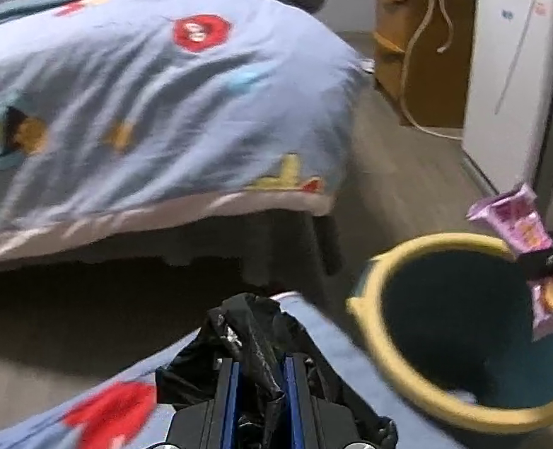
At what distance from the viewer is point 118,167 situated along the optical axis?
53.5 centimetres

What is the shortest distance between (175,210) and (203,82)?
0.156m

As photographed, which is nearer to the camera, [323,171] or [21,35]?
[323,171]

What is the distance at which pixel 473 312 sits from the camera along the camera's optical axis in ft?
1.711

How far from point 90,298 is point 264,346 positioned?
771 millimetres

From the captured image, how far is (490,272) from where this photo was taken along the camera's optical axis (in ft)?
1.606

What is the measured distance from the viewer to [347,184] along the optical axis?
114.4cm

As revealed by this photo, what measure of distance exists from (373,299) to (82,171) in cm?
41.0

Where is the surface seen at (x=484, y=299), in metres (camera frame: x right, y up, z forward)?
(0.267, -0.091, 0.507)

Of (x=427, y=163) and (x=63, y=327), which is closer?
(x=63, y=327)

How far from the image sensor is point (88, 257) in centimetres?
65.6

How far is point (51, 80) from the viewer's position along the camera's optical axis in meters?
0.535

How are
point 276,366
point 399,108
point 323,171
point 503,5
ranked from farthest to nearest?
point 399,108
point 503,5
point 323,171
point 276,366

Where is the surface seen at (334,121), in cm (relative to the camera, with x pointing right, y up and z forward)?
(6.3, 11.2, 45.9)

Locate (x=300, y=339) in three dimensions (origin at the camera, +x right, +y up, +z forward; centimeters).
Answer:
(0.8, -3.6, 13.5)

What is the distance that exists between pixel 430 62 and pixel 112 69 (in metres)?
1.146

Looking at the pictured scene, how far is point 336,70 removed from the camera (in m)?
0.483

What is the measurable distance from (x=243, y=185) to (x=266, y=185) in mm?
25

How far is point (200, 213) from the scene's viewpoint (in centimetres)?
49.4

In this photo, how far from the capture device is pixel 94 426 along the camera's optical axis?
320 millimetres

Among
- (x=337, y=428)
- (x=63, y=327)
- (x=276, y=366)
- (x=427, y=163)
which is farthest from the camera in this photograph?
(x=427, y=163)

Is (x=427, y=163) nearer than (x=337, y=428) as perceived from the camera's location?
No

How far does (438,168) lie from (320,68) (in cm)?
86.1
